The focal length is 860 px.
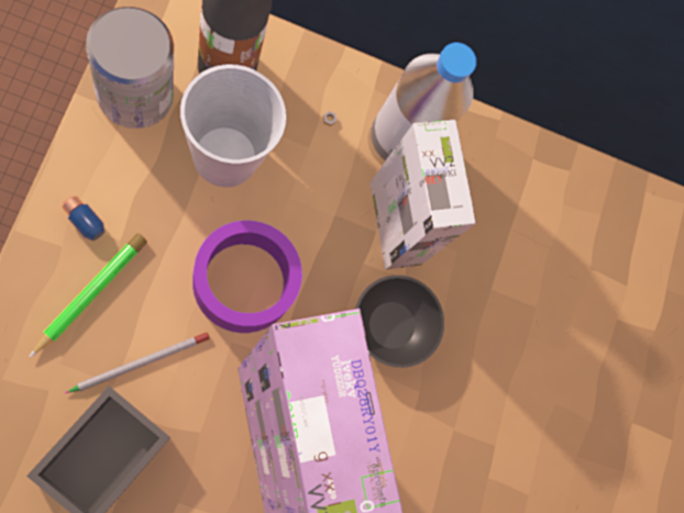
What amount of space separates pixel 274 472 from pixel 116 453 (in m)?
0.187

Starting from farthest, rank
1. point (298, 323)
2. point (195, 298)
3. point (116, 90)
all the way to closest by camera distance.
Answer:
point (195, 298), point (116, 90), point (298, 323)

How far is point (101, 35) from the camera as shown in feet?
2.452

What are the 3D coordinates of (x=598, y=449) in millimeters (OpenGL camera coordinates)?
(262, -197, -867)

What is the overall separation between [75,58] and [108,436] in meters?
1.174

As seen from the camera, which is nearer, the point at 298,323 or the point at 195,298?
the point at 298,323

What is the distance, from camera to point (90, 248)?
32.04 inches

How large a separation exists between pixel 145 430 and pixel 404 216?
0.305 meters

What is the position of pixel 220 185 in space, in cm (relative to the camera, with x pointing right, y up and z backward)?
(-11.8, 7.0, -84.4)

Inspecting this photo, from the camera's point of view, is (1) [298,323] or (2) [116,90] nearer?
(1) [298,323]

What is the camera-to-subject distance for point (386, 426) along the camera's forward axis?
830 millimetres

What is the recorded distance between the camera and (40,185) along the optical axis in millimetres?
818

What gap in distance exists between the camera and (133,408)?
29.64 inches

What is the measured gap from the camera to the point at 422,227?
73.5 cm

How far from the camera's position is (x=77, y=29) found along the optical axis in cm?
176.9

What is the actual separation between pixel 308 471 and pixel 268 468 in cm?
17.6

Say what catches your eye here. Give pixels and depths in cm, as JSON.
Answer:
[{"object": "marker", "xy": [90, 292], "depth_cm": 79.2}, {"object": "tray", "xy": [98, 457], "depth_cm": 77.1}, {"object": "bowl", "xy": [400, 321], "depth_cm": 85.2}]

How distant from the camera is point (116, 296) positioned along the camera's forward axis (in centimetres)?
80.9
